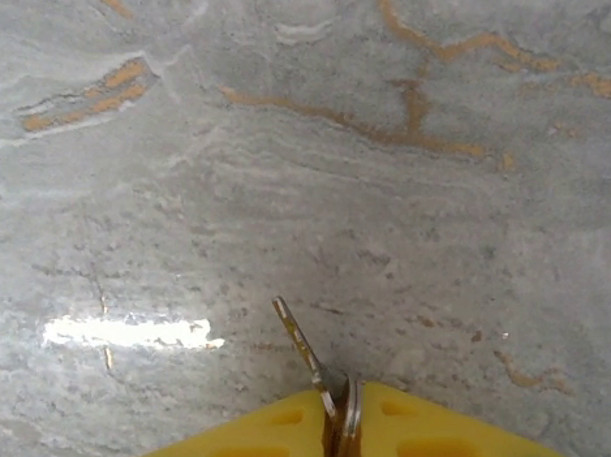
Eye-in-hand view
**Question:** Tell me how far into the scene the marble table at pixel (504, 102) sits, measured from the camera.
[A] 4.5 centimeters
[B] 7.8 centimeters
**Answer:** [B] 7.8 centimeters

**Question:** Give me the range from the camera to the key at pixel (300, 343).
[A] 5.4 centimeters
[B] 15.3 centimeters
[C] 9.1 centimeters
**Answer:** [C] 9.1 centimeters

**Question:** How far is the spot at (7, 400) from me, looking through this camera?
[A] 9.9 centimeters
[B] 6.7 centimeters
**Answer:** [A] 9.9 centimeters

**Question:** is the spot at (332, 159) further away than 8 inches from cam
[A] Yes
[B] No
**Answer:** [B] No

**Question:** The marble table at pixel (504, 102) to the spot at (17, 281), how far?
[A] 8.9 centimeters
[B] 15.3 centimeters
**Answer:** [A] 8.9 centimeters

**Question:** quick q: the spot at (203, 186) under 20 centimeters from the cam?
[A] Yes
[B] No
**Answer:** [A] Yes

